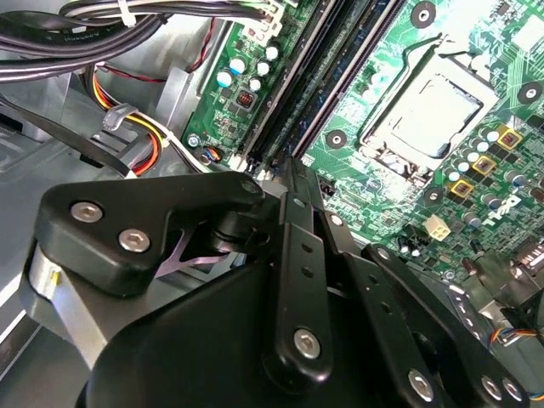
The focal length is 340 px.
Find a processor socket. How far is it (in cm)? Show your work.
Position in the image: (440, 99)
Endpoints: (389, 89), (467, 134)
Span in the image = sqrt((467 - 389)**2 + (134 - 89)**2) = 90 px
Real span ~ 5.2 cm
Depth = focal length * real span / span in the image = 340 * 5.2 / 90 = 19.6 cm
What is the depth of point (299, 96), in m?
0.182
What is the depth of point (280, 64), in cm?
17.2
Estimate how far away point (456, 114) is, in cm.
18.3
